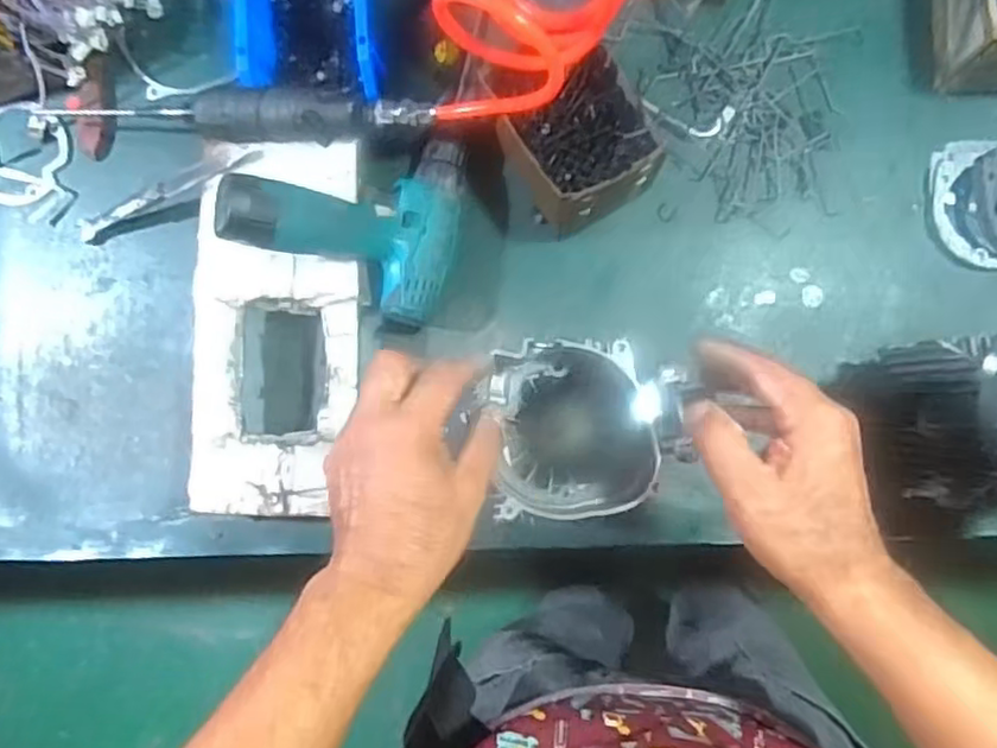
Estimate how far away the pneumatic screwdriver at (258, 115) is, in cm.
64.1
